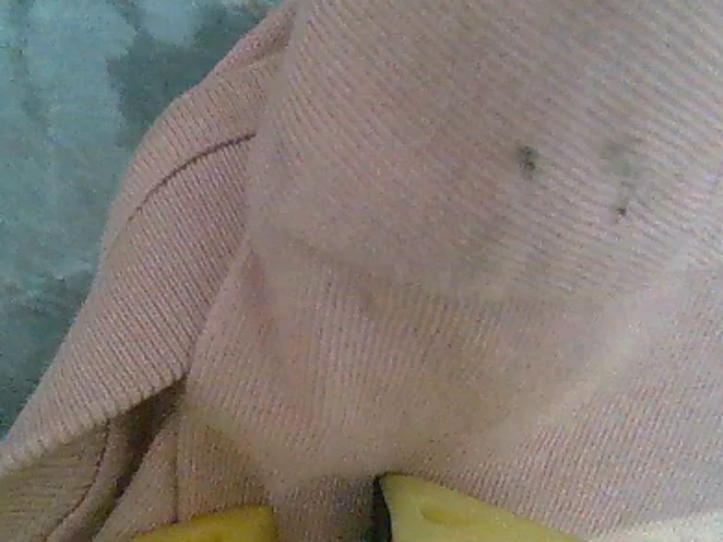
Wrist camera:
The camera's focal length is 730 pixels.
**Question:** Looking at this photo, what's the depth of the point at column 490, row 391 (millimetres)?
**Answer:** 93mm.

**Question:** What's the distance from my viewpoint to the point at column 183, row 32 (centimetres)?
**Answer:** 8cm.

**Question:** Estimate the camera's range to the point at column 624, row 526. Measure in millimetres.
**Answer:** 107mm.

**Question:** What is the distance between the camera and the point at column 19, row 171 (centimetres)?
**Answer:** 8cm.

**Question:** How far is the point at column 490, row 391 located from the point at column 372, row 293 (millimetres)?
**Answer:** 21mm.

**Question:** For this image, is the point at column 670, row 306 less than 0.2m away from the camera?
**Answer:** Yes.

